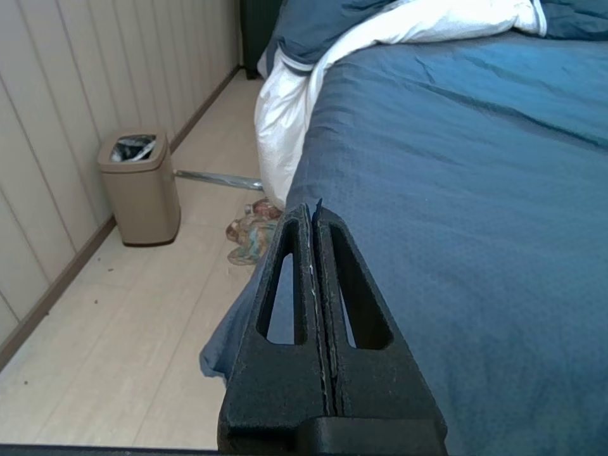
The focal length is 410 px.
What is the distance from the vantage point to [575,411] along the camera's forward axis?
13.24 inches

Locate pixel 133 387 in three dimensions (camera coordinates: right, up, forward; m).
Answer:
(-0.323, -0.300, 0.746)

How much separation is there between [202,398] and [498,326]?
576mm

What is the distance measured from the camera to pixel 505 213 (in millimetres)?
424

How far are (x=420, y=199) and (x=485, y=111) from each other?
258mm

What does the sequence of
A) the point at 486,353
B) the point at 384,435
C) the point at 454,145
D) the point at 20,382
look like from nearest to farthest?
the point at 384,435 → the point at 486,353 → the point at 454,145 → the point at 20,382

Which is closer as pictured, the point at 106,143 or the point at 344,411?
the point at 344,411

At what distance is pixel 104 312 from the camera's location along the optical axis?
86.5 cm

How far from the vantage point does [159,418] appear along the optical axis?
707 millimetres

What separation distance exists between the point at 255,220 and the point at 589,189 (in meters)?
0.776

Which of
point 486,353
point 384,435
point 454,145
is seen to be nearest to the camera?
point 384,435

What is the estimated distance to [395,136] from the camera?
0.530 meters

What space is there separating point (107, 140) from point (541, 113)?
91.7cm

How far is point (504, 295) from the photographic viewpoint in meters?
0.357

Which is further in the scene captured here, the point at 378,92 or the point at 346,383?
the point at 378,92

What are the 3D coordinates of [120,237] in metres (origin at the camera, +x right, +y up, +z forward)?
(-0.487, -0.025, 1.049)

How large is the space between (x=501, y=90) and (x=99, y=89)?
88.0 cm

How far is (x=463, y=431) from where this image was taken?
0.345 m

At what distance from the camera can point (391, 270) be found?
0.363m

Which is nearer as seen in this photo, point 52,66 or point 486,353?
point 486,353

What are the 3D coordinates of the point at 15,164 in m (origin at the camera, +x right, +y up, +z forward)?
(-0.564, 0.123, 0.758)

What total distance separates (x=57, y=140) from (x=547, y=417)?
0.962m

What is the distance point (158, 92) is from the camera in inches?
49.84
